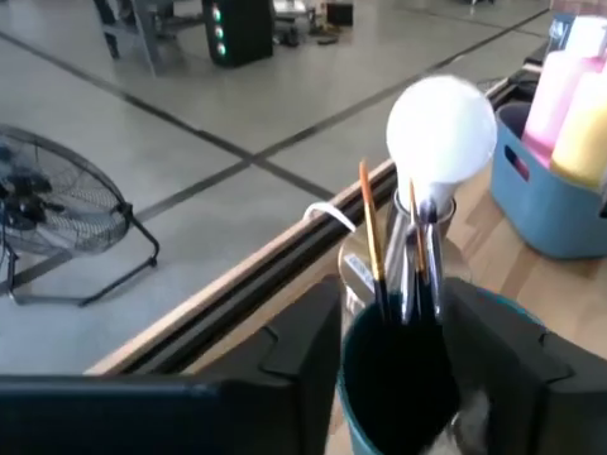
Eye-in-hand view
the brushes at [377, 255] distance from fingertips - 4.1 centimetres
